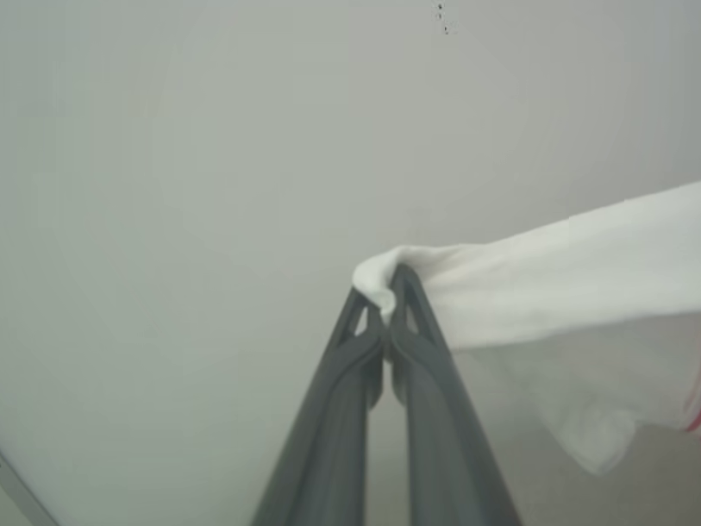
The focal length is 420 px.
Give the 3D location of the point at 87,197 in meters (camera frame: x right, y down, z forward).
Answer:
(-0.336, -0.085, 0.571)

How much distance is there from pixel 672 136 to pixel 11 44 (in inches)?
33.18

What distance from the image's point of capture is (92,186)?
1.861ft

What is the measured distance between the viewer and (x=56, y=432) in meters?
0.681

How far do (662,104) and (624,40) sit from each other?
101 mm

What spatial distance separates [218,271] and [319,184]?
0.595 feet

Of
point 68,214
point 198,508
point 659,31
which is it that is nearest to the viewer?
point 659,31

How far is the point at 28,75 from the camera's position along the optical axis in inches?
20.80

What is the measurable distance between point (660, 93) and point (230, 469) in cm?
83.2

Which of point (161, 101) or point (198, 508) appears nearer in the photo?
point (161, 101)

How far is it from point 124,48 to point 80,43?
0.167 feet

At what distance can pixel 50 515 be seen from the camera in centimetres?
73.0

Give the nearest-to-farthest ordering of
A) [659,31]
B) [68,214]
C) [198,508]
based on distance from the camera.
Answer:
[659,31] → [68,214] → [198,508]

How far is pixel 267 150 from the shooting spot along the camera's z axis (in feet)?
1.790

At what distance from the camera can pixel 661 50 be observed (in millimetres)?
483

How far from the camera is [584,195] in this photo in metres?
0.541

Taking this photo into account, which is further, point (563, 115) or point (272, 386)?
point (272, 386)

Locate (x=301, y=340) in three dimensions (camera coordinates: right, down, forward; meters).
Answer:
(-0.069, 0.110, 0.618)

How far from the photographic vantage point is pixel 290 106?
1.733ft

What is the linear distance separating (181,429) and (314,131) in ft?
1.595

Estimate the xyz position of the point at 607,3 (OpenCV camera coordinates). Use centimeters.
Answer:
(31.9, -32.5, 47.2)

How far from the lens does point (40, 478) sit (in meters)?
0.710
